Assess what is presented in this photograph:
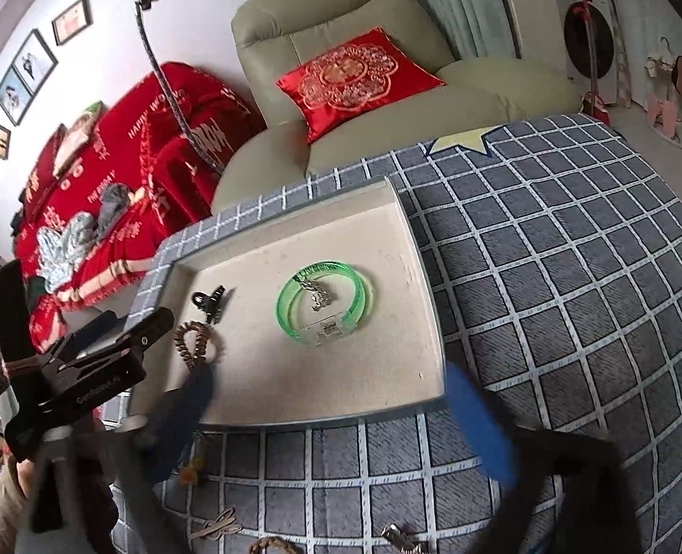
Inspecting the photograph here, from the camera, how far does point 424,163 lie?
0.317 metres

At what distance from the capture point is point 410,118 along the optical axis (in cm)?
57.4

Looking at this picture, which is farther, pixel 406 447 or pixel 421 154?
pixel 421 154

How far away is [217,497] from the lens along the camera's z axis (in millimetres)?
168

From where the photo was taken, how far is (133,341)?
15.1cm

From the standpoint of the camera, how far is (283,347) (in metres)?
0.231

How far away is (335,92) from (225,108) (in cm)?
68.9

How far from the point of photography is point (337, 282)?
0.252 meters

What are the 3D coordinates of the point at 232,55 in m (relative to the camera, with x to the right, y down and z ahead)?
(-0.545, -1.157, 1.124)

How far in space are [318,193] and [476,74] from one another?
65.2 centimetres

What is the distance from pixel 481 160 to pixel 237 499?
39.5cm

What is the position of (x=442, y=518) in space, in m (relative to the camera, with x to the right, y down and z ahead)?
(0.060, 0.138, 0.118)

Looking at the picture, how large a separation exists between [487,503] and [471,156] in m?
0.327

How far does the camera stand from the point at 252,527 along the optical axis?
0.479ft

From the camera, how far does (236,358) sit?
241mm

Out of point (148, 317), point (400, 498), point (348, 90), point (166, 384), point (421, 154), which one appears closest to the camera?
point (400, 498)

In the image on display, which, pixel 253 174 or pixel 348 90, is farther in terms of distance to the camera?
pixel 348 90
